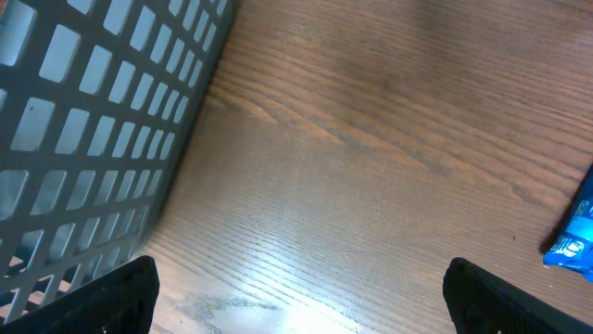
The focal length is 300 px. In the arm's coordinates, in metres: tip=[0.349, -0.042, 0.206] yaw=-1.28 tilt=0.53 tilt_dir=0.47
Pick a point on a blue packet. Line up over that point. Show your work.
Blue packet: pixel (569, 254)
Going straight down, the gripper lands at: (318, 214)
Offset right in the picture ~ 0.225 m
Offset up in the picture ~ -0.031 m
Picture right, in the arm's axes = (cos(yaw), sin(yaw)) = (cos(-1.28), sin(-1.28)) = (0.287, -0.958)
Picture up, in the arm's axes = (-sin(yaw), cos(yaw)) = (0.958, 0.287)
Move = offset right * picture right + offset up * picture up = 0.225 * (0.287, -0.958) + (-0.031) * (0.958, 0.287) = (0.035, -0.224) m
New position = tip + move = (0.349, -0.042) + (0.035, -0.224) = (0.384, -0.266) m
Length of the move = sqrt(0.035**2 + (-0.224)**2) = 0.227 m
Lined up before the move (within 0.02 m)? 0.227 >= 0.02, so no
